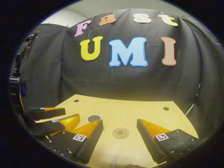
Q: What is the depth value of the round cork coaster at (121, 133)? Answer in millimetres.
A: 273 millimetres
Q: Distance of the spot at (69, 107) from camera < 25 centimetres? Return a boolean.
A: False
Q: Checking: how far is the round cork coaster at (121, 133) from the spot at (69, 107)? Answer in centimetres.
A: 44.7 centimetres
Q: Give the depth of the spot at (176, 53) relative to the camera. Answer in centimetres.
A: 41.9 centimetres
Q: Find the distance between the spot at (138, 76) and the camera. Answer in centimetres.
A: 60.7 centimetres
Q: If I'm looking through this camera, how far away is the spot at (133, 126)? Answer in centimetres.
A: 31.1 centimetres
